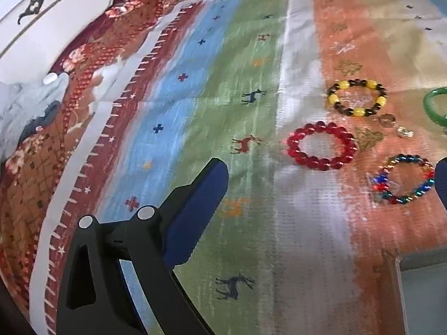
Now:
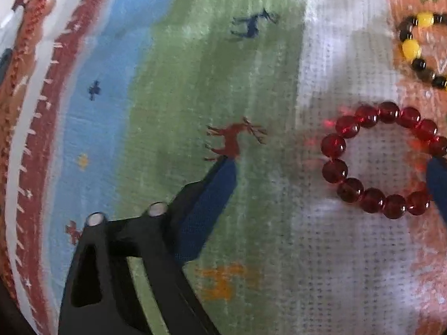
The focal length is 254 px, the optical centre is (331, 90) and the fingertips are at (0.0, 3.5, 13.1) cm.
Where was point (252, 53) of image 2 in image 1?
[253, 108]
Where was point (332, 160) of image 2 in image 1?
[292, 147]
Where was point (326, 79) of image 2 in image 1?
[290, 117]
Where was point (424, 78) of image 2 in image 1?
[340, 111]
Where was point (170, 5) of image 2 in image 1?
[204, 87]
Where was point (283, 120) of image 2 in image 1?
[270, 133]
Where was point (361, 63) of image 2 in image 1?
[307, 108]
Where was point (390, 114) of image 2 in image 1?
[322, 127]
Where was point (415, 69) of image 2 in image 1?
[336, 108]
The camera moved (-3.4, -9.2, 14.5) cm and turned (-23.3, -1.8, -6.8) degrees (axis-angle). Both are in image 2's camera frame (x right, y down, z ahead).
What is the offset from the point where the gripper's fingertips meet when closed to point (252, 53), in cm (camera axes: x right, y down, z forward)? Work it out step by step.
Same point in image 1: (253, 108)
Lens distortion: small
Corrected for the turn = (253, 108) rotated by (23.3, 1.8, 6.8) degrees = (262, -8)
Shift in y = -8 - 53 = -61 px
Pixels from centre = -8 - 90 = -98 px
Depth = (focal length · move down - pixels from centre · move ahead) / shift = (254 · (-9.2) - (-98) · 14.5) / (-61) = (-2336.8 - (-1421)) / (-61) = -915.8 / (-61) = 15.0 cm
Right of the camera ≈ -4.9 cm
Down from the camera ≈ -2.3 cm
From the fingertips = (right, down, depth) - fingertips = (-4.9, -2.3, 15.0) - (0.0, 3.5, 13.1) = (-4.9, -5.8, 1.9) cm
Between the fingers? no
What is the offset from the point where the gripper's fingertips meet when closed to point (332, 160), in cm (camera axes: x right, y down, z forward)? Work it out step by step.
Same point in image 1: (292, 147)
Lens distortion: small
Corrected for the turn = (292, 147) rotated by (23.3, 1.8, 6.8) degrees = (300, 38)
Shift in y = 38 - 160 = -122 px
Pixels from centre = 38 - 90 = -52 px
Depth = (focal length · move down - pixels from centre · move ahead) / shift = (254 · (-9.2) - (-52) · 14.5) / (-122) = (-2336.8 - (-754)) / (-122) = -1582.8 / (-122) = 13.0 cm
Right of the camera = (x - centre x) · depth / focal length = (332 - 331) · 13.0 / 254 = 0.1 cm
Down from the camera = (y - centre y) · depth / focal length = (160 - 90) · 13.0 / 254 = 3.6 cm
From the fingertips = (right, down, depth) - fingertips = (0.1, 3.6, 13.0) - (0.0, 3.5, 13.1) = (0.1, 0.1, -0.1) cm
Between the fingers? yes
